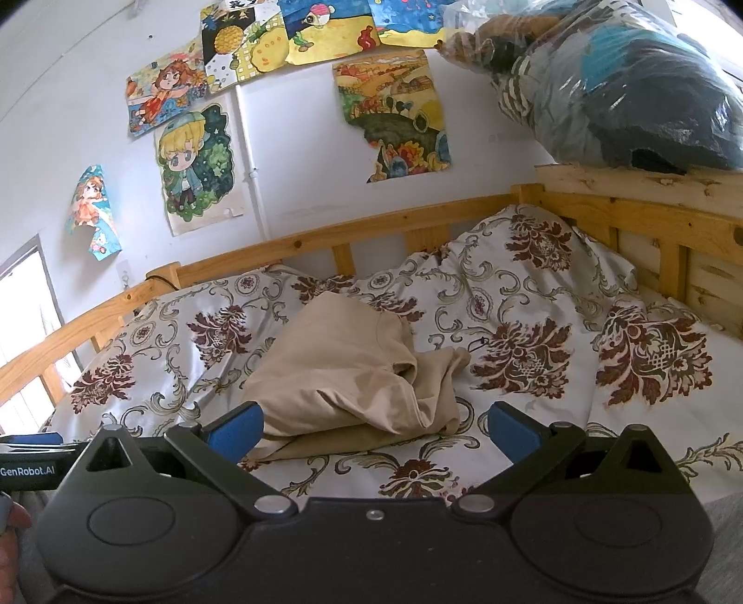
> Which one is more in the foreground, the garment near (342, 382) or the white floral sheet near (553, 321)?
Closer: the garment
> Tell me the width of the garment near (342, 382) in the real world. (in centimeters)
It measures about 32.2 centimeters.
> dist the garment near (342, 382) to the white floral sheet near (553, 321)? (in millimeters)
Close to 326 millimeters.
